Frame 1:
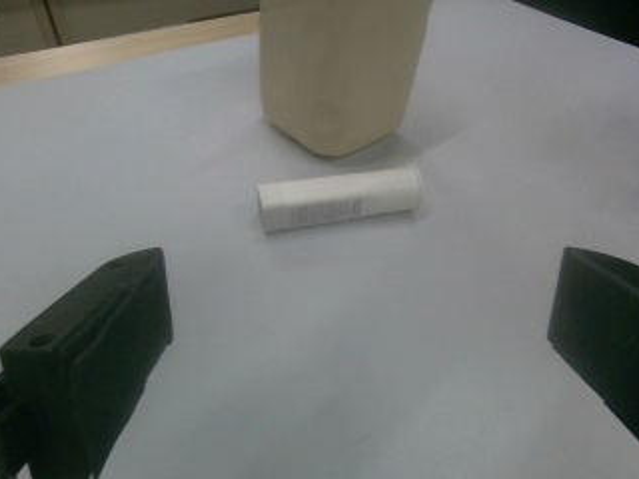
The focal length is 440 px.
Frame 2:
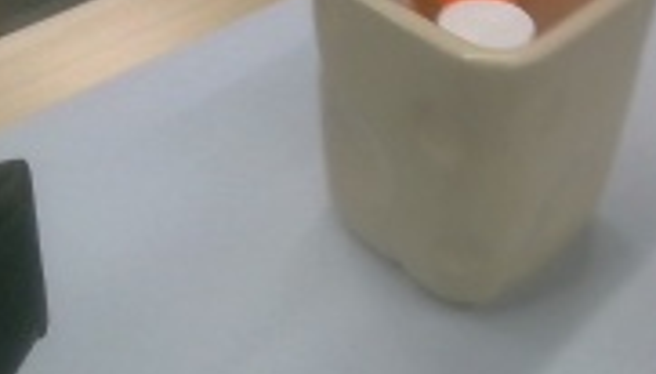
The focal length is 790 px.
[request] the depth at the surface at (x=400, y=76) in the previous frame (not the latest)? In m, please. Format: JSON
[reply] {"answer_m": 0.259}
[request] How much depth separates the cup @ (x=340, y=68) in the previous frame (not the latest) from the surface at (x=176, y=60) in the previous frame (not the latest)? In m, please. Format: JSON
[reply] {"answer_m": 0.125}
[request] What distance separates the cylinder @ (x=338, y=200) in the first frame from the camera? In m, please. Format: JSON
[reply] {"answer_m": 0.225}
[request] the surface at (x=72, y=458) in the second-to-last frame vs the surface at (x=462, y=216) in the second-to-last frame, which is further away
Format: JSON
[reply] {"answer": "surface at (x=462, y=216) in the second-to-last frame"}
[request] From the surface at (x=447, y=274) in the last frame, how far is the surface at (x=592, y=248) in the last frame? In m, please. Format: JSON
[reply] {"answer_m": 0.065}
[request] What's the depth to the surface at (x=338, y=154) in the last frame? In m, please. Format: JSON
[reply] {"answer_m": 0.262}
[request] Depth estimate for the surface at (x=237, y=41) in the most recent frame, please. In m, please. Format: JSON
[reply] {"answer_m": 0.378}
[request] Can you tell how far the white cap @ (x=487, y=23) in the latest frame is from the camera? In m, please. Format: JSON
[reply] {"answer_m": 0.233}
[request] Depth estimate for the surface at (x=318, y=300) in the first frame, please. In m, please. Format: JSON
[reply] {"answer_m": 0.203}
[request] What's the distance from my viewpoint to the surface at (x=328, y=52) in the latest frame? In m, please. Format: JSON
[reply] {"answer_m": 0.234}
